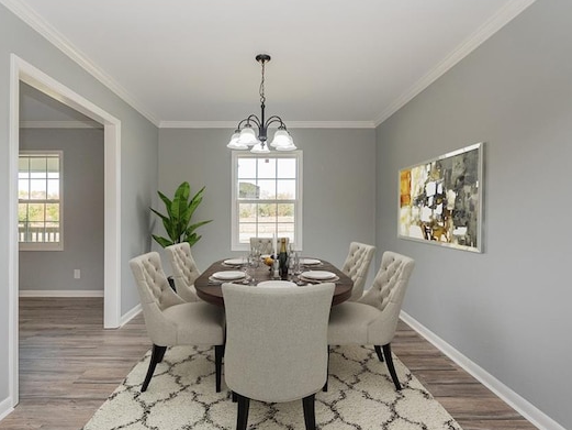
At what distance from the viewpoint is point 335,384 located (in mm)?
2606

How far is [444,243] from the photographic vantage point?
3.26m

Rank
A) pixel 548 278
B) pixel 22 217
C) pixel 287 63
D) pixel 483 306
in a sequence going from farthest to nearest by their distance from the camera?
pixel 22 217 → pixel 287 63 → pixel 483 306 → pixel 548 278

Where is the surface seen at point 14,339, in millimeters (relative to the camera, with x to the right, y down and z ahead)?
(-1730, 791, 2203)

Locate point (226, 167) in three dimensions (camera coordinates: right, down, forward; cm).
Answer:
(-89, -70, 533)

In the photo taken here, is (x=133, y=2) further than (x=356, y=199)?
No

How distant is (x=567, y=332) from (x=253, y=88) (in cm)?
330

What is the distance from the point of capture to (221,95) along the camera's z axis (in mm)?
4079

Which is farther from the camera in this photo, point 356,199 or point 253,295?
point 356,199

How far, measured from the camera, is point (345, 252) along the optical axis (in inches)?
211

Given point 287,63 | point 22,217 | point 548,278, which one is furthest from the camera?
point 22,217

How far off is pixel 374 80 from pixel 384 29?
1.09 m

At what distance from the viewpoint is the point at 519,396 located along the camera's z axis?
2305mm

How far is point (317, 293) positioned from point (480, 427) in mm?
1397

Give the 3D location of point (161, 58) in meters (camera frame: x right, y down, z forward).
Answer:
(-1.08, -1.35, 3.10)

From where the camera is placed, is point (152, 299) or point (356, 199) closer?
point (152, 299)

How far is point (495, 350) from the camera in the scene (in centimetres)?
256

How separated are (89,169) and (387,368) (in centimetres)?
477

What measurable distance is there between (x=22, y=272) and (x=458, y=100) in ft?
19.7

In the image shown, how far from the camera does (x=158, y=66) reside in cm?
327

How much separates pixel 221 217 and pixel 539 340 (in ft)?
13.3

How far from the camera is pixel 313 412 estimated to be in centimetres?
174

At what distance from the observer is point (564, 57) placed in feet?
6.60
